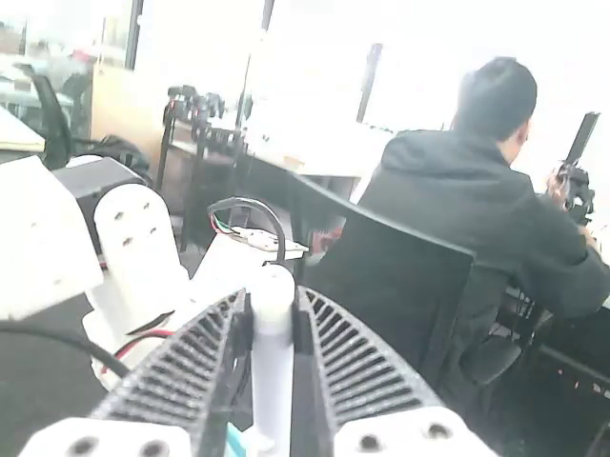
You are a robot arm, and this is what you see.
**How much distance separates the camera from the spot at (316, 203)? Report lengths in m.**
Maybe 0.89 meters.

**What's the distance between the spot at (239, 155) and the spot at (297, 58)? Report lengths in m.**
Close to 1.29 meters.

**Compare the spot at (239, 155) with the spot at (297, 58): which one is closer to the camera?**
The spot at (239, 155) is closer.

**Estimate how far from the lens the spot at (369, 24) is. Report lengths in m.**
Roughly 2.81 meters.

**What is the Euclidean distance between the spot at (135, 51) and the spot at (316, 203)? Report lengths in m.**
Looks like 2.56 meters.

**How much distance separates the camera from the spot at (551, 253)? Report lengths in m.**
Roughly 0.88 meters.

